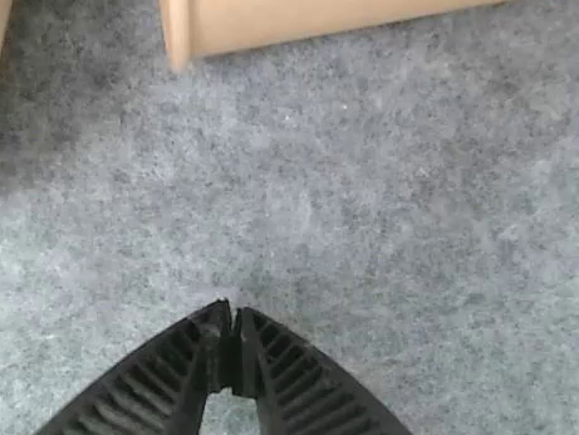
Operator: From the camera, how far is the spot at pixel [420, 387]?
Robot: The camera is 0.137 meters from the spot at pixel [420, 387].
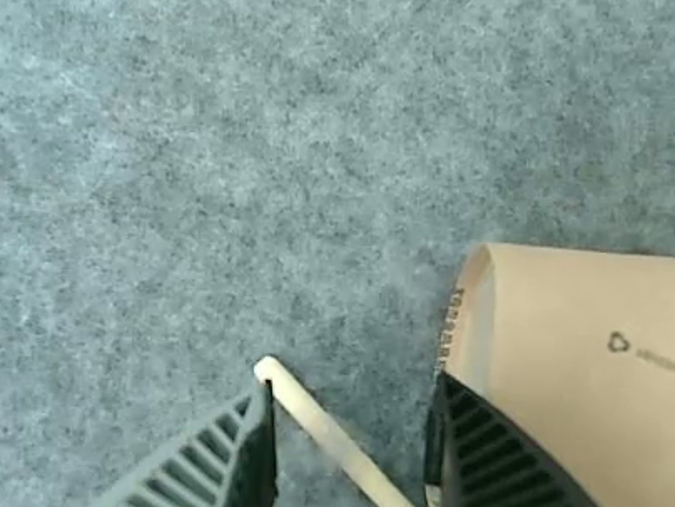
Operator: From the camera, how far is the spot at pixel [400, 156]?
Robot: The camera is 0.169 meters from the spot at pixel [400, 156].
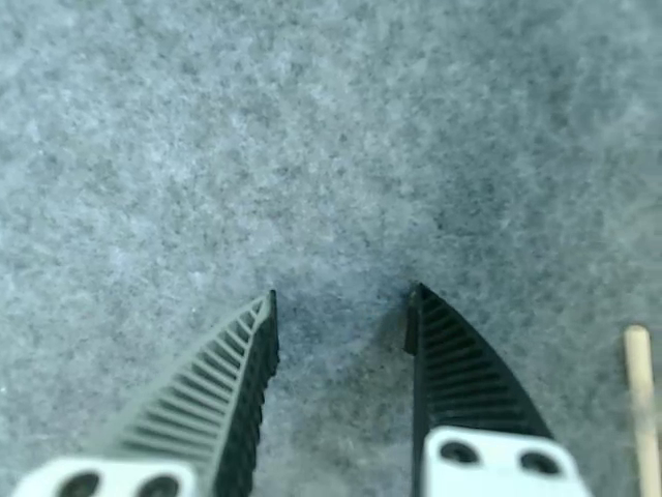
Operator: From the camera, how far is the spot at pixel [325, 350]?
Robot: The camera is 0.120 meters from the spot at pixel [325, 350].
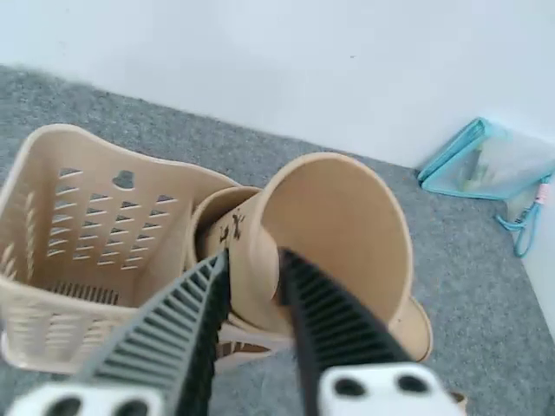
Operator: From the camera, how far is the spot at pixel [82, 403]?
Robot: The camera is 0.069 meters from the spot at pixel [82, 403].
